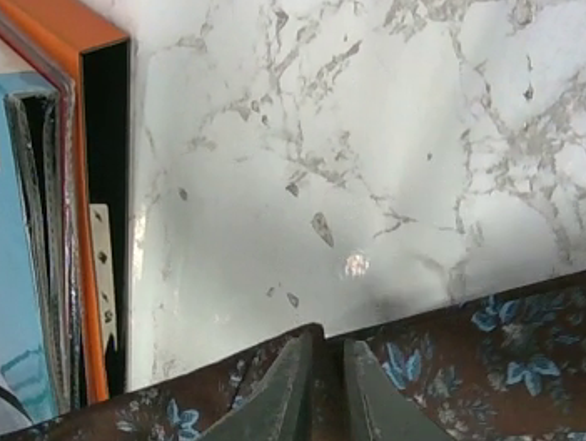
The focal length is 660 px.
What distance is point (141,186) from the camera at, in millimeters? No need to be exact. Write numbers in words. Two hundred seventy-four millimetres.
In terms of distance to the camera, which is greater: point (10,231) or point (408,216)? Point (10,231).
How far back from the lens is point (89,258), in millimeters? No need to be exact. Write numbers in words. Two hundred eighty-nine millimetres.
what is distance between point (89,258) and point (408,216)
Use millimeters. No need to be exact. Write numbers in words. One hundred sixty-seven millimetres.
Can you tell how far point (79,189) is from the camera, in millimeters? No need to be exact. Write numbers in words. Two hundred sixty-eight millimetres.
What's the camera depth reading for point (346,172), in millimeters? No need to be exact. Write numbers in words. One hundred eighty-five millimetres.
